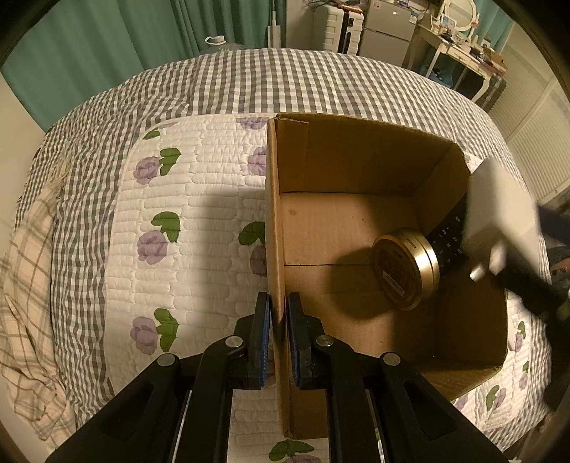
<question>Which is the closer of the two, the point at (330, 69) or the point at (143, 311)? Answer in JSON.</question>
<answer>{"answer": "point at (143, 311)"}</answer>
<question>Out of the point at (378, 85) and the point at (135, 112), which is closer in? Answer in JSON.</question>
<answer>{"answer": "point at (135, 112)"}</answer>
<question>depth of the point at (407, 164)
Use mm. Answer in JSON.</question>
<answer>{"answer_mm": 175}</answer>
